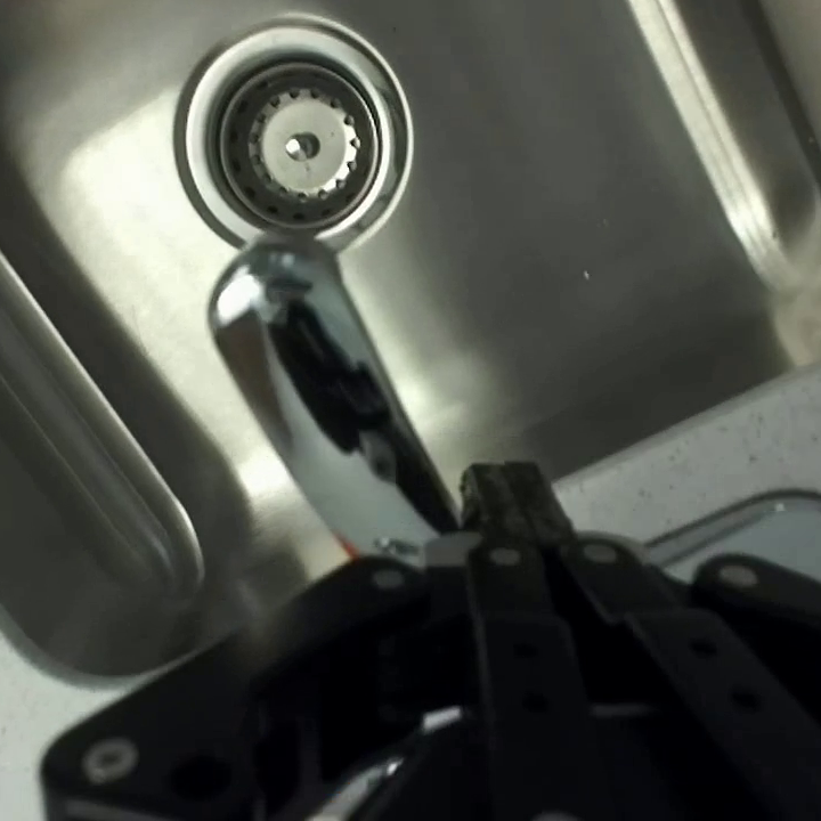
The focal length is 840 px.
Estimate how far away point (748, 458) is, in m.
0.30
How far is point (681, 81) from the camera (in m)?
0.38
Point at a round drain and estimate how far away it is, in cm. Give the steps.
Location: (292, 127)
Endpoints: (181, 129), (408, 134)
Apparent size = sqrt((408 - 181)^2 + (134 - 129)^2) = 227 px
Physical size ≈ 11.7 cm
Depth = focal length * physical size / apparent size = 840 * 11.7 / 227 = 43.3 cm
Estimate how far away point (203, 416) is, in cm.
47.7
